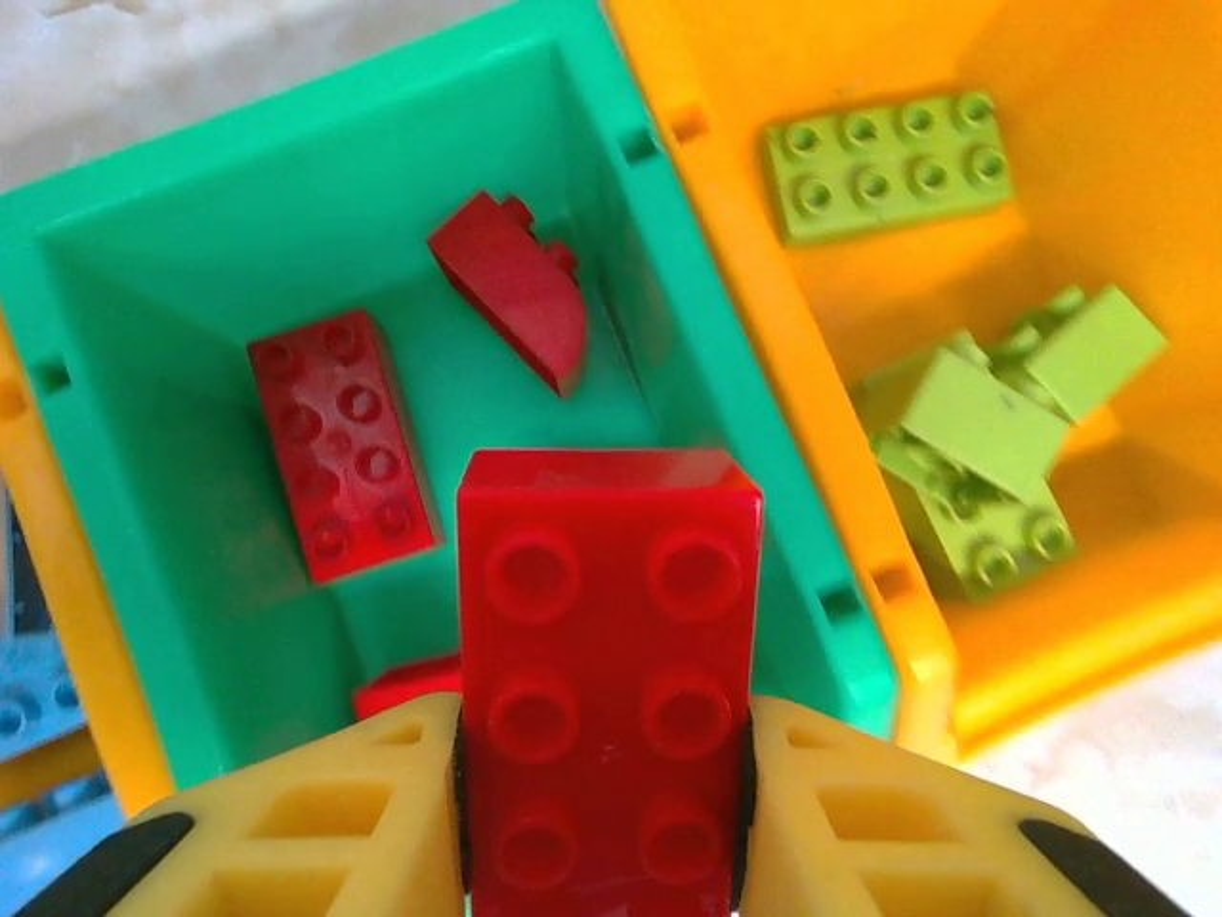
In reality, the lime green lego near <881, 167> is 3.3 centimeters wide.
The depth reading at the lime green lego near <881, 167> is 20.2 centimeters.
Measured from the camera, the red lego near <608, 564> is 7.7 centimeters away.
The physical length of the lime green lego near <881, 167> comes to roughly 6.4 centimeters.
